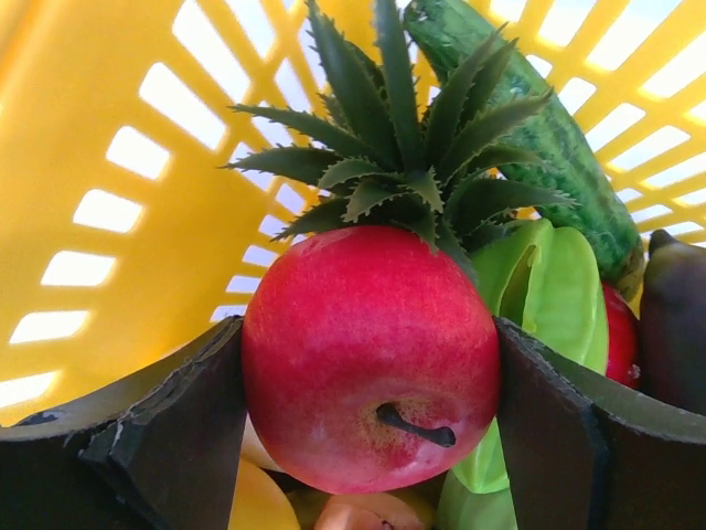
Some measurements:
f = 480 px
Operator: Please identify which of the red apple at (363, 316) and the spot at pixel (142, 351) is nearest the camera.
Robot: The red apple at (363, 316) is closer.
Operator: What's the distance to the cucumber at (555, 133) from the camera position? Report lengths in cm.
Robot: 15.0 centimeters, roughly.
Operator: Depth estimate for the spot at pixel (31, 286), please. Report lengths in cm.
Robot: Maybe 10.6 centimeters.
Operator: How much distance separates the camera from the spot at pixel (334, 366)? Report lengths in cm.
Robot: About 11.0 centimeters from the camera.
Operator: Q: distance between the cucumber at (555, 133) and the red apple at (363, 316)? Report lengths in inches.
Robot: 3.6 inches or so.
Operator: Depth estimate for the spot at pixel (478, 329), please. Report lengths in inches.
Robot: 4.7 inches, roughly.
